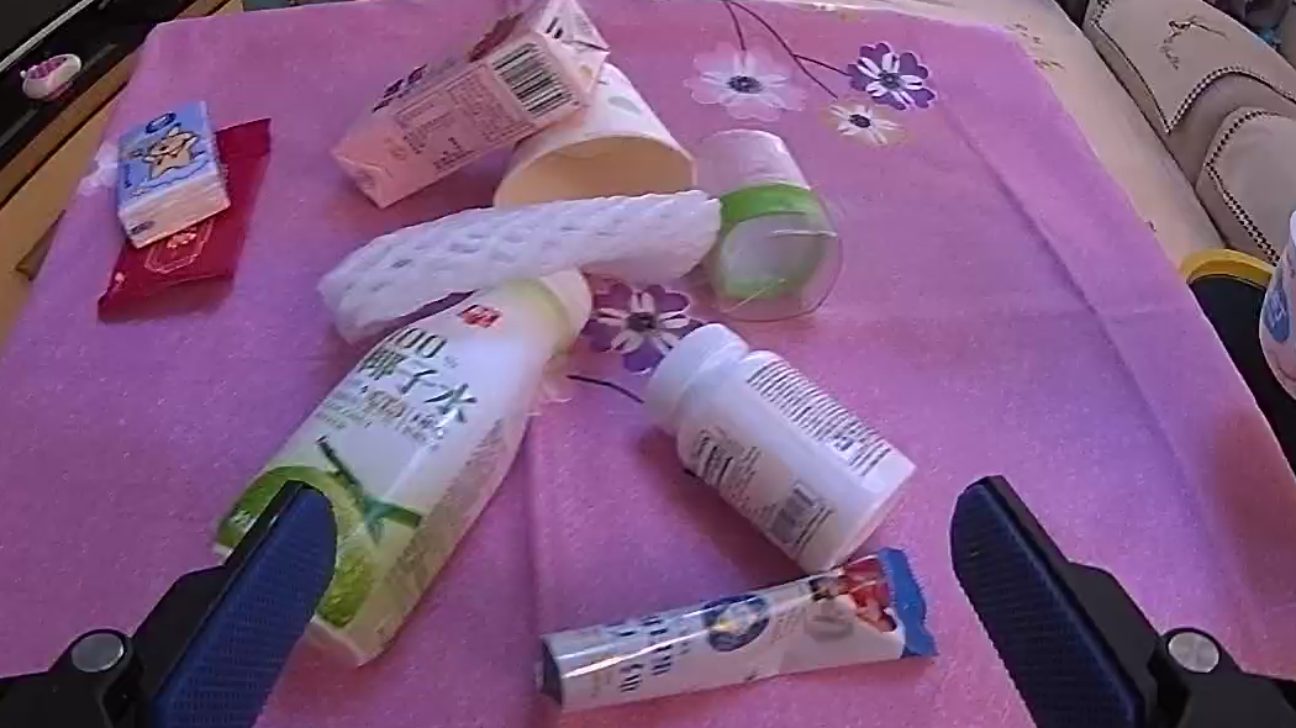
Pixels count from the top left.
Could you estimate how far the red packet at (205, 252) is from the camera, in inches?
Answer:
Its depth is about 12.1 inches.
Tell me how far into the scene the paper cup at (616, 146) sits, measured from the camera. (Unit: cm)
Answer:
It's roughly 28.7 centimetres from the lens.
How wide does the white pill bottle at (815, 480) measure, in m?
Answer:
Roughly 0.044 metres.
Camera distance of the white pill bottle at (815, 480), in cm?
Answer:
Somewhere near 20.7 centimetres.
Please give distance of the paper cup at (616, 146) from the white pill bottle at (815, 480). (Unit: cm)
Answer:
Around 14.6 centimetres.
